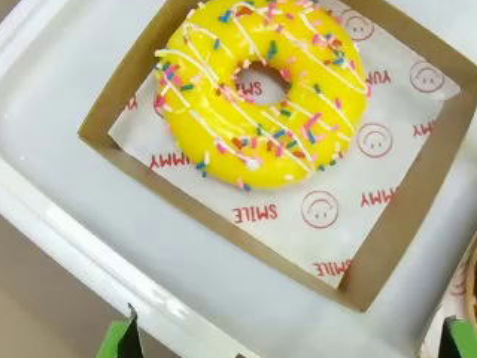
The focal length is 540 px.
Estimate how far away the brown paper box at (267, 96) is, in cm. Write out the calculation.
Actual size ≈ 14.6 cm
Edge pixels: (151, 23), (432, 199)
Size in the image = √((432 − 151)² + (199 − 23)²) = 332 px
Depth = focal length × actual size / size in the image = 540 × 14.6 / 332 = 23.7 cm
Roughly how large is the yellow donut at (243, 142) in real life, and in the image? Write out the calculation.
Actual size ≈ 8.9 cm
Edge pixels: (210, 0), (313, 172)
Size in the image = √((313 − 210)² + (172 − 0)²) = 200 px
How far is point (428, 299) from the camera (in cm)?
25.1
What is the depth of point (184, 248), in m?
0.236
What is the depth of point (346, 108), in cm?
23.0
